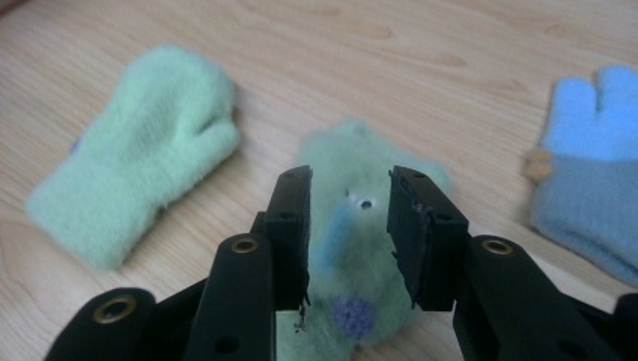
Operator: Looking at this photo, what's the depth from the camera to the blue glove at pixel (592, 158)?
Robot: The z-distance from the camera to the blue glove at pixel (592, 158) is 154mm.
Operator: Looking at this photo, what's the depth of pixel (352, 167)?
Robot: The z-distance from the camera to pixel (352, 167) is 123mm.
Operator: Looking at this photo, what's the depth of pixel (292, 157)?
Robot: The z-distance from the camera to pixel (292, 157) is 174mm.
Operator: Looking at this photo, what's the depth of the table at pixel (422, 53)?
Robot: The z-distance from the camera to the table at pixel (422, 53) is 206mm.
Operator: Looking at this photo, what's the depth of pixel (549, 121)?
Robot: The z-distance from the camera to pixel (549, 121) is 175mm.
